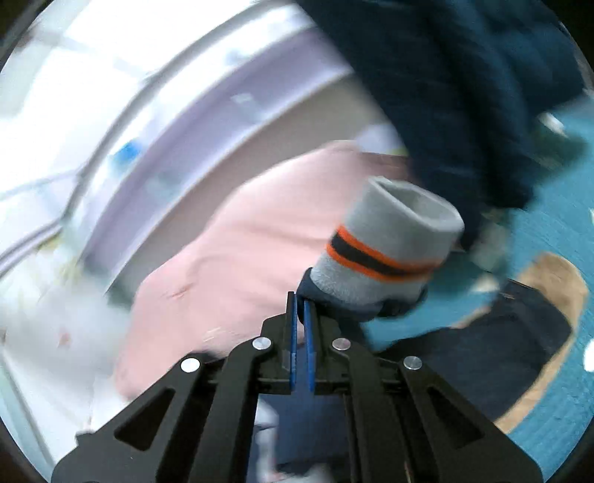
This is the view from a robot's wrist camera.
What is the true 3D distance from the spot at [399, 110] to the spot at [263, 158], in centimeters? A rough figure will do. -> About 72 cm
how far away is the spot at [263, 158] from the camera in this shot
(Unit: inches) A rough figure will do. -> About 32 in
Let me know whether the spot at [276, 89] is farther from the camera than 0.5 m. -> Yes
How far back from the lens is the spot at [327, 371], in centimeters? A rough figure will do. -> About 7 cm
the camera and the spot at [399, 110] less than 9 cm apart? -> No
